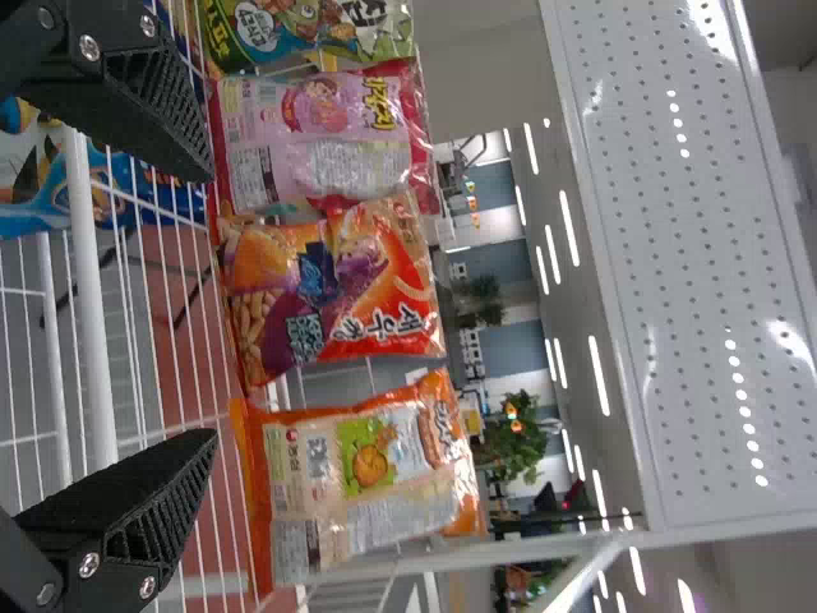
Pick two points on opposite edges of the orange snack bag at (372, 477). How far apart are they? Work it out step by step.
True size: about 21.5 cm
Opposite edges: (246, 497), (472, 463)
Apparent size = sqrt((472 - 246)^2 + (497 - 463)^2) = 229 px
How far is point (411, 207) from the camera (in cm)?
50.0
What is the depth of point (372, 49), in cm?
51.7
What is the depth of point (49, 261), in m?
0.599
